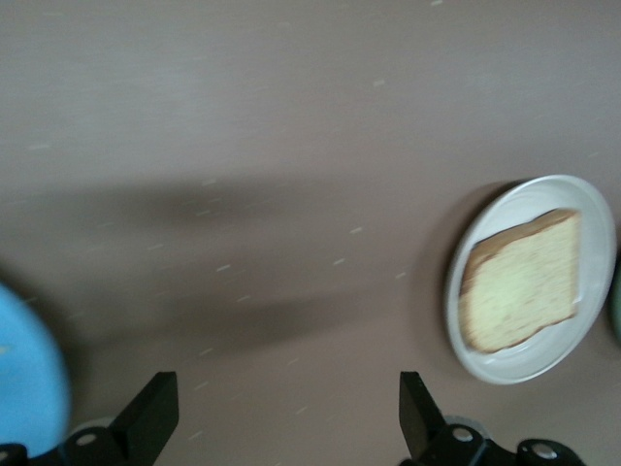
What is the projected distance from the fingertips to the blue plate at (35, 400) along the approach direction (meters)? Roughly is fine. 0.06
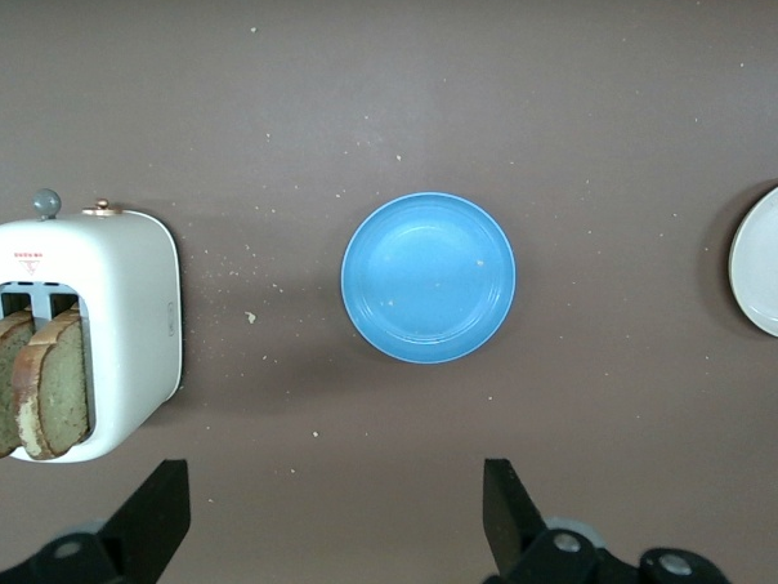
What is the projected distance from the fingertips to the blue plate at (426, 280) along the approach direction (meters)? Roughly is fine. 0.43
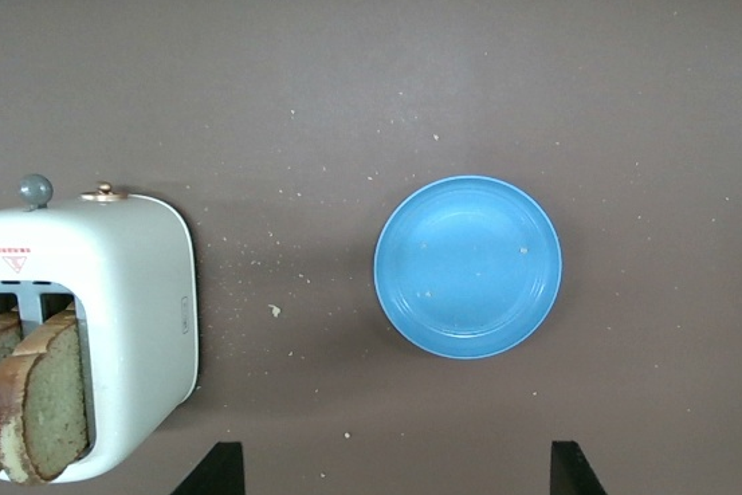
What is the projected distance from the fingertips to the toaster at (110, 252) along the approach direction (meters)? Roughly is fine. 0.24
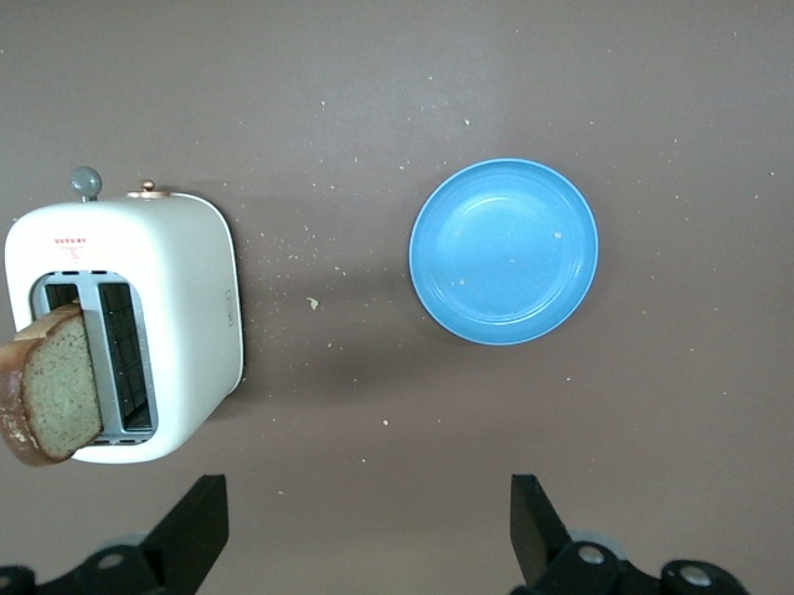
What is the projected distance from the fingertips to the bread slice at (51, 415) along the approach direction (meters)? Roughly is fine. 0.18
